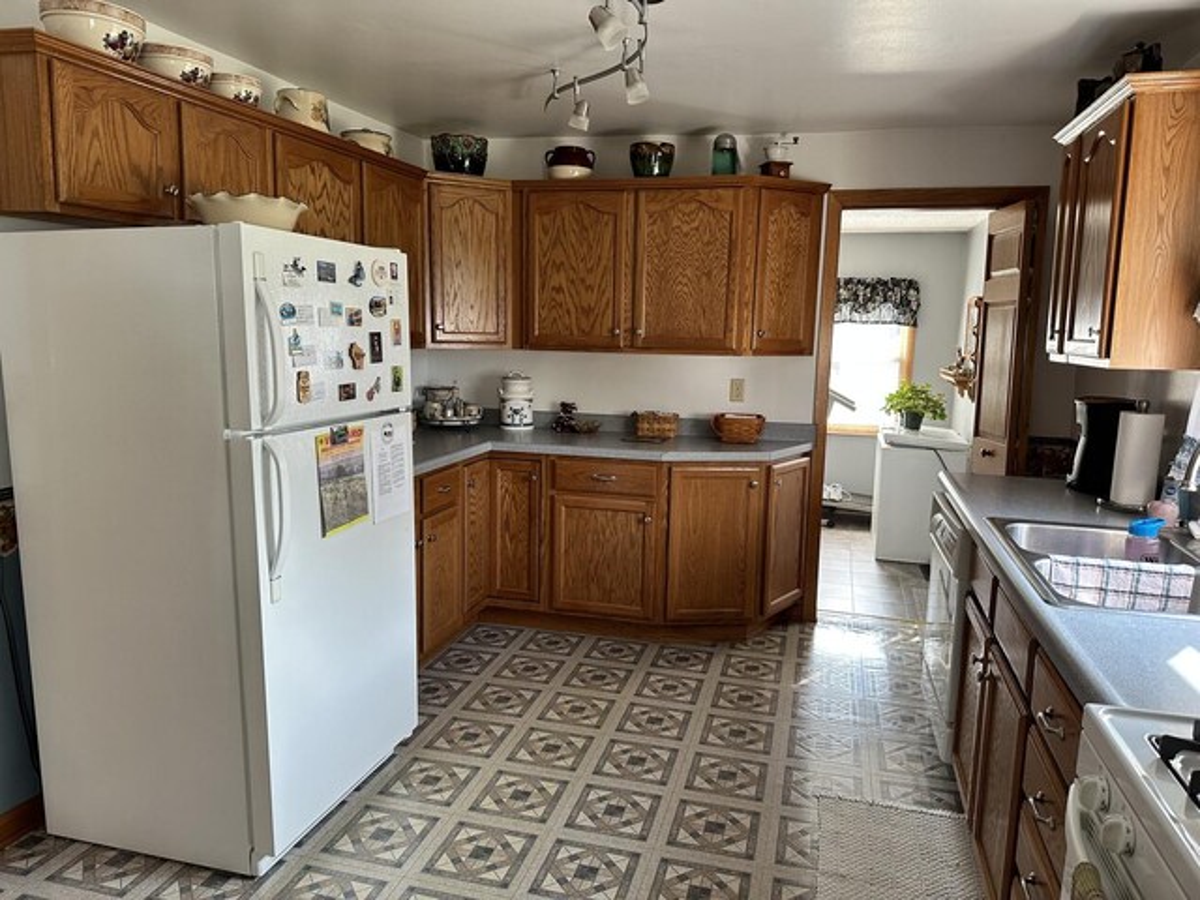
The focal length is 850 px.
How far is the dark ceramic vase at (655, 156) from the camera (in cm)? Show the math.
Opposite edges: (629, 157), (674, 157)
True size: about 20.3 cm
Size in pixels = 674 - 629 = 45 px
Distance from the camera = focal length * true size / size in pixels = 850 * 20.3 / 45 = 383.4 cm
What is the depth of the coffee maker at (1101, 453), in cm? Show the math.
Opposite edges: (1113, 397), (1075, 491)
True size: about 33.2 cm
Size in pixels = sqrt((1113 - 1075)^2 + (491 - 397)^2) = 101 px
Distance from the camera = focal length * true size / size in pixels = 850 * 33.2 / 101 = 279.4 cm
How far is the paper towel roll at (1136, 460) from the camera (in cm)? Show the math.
Opposite edges: (1143, 413), (1131, 509)
True size: about 29.0 cm
Size in pixels = sqrt((1143 - 1131)^2 + (509 - 413)^2) = 97 px
Distance from the camera = focal length * true size / size in pixels = 850 * 29.0 / 97 = 254.1 cm
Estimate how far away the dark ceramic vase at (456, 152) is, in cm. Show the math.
Opposite edges: (430, 152), (488, 152)
True size: about 26.3 cm
Size in pixels = 488 - 430 = 58 px
Distance from the camera = focal length * true size / size in pixels = 850 * 26.3 / 58 = 385.4 cm
